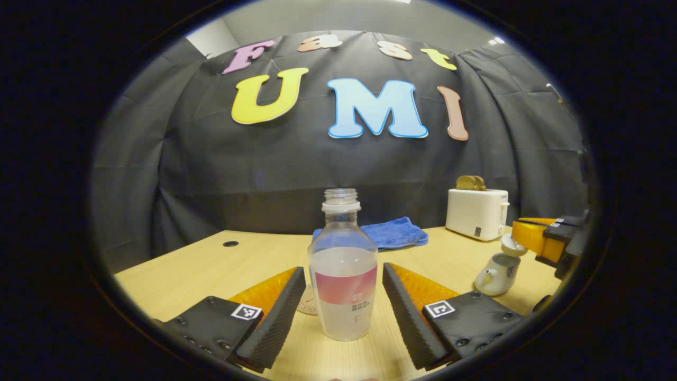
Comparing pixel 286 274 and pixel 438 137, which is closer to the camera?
pixel 286 274

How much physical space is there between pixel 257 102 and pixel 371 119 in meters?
0.48

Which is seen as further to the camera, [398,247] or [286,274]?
[398,247]

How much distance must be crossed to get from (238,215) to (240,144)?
0.33 meters

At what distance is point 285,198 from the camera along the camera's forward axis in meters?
0.58

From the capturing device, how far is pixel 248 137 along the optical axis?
1.879 feet

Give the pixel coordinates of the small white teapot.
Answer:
[497, 274]

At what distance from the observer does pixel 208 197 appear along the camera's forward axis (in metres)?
0.60

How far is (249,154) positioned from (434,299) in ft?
2.27

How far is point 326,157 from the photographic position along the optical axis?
0.56 m

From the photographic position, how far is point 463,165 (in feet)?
1.79

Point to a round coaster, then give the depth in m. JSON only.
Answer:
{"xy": [308, 304], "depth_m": 0.212}

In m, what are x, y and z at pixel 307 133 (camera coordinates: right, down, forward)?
(-0.115, -0.239, 0.558)

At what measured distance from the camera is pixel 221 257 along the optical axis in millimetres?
363

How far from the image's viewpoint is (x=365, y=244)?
12.9cm

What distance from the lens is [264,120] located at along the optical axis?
56.3 centimetres

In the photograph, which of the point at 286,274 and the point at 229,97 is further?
the point at 229,97

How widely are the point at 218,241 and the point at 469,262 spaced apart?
2.570ft

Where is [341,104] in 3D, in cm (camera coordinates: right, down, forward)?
(0.7, -36.9, 54.3)
